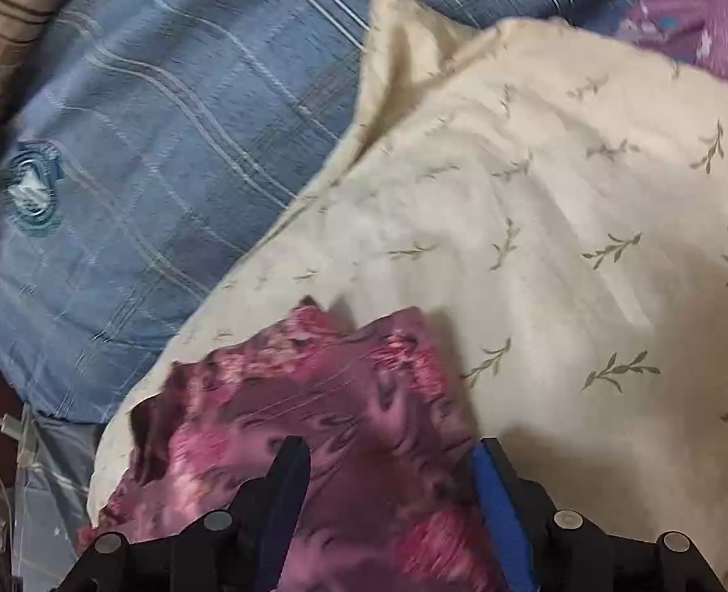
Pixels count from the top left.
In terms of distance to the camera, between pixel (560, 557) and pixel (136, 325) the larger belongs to pixel (136, 325).
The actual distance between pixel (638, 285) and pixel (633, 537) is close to 8.3 centimetres.
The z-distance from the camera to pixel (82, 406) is 54.3 centimetres.
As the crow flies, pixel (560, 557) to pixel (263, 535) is 6.4 centimetres.
